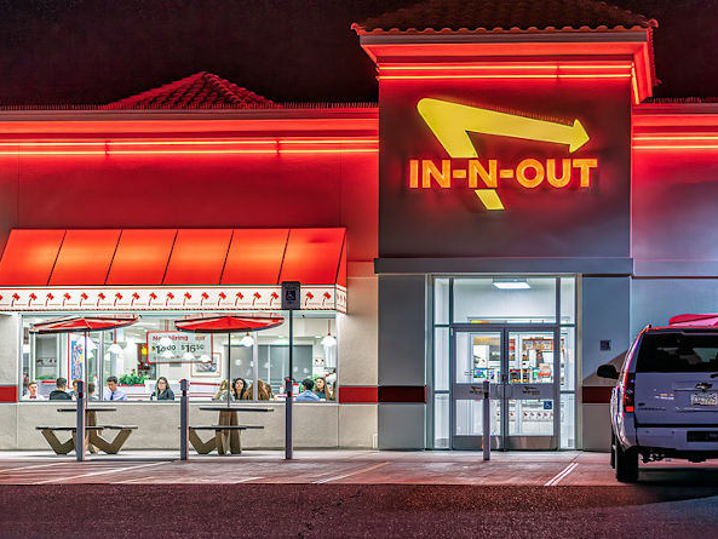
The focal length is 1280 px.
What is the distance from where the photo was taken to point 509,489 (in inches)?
624

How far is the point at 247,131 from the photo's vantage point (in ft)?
82.1

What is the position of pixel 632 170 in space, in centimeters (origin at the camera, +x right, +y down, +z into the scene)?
(524, -190, 2464)

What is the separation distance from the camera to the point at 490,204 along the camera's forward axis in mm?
23756

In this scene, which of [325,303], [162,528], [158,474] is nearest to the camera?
[162,528]

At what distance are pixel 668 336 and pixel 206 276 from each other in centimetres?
1020

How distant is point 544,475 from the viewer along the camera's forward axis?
18.0 metres

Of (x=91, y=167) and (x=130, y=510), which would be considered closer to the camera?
(x=130, y=510)

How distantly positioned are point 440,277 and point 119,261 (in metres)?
6.17

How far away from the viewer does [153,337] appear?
82.3ft

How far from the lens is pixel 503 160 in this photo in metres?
23.7

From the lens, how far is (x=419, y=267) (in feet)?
77.4

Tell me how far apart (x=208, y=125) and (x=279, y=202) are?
2054 millimetres

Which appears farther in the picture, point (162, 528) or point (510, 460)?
point (510, 460)

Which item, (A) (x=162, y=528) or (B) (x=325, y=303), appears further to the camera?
(B) (x=325, y=303)

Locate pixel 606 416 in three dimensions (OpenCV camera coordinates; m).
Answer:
(4.48, 2.66, 23.35)

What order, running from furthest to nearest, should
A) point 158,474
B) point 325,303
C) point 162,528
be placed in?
point 325,303
point 158,474
point 162,528

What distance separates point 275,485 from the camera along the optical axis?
53.8 ft

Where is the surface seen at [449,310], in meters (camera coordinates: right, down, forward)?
(1.73, 0.79, 24.47)

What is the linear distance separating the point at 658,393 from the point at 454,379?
319 inches

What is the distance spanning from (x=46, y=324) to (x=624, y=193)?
36.0 ft

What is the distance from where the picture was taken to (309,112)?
2473 cm

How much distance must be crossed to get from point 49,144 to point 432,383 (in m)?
8.94
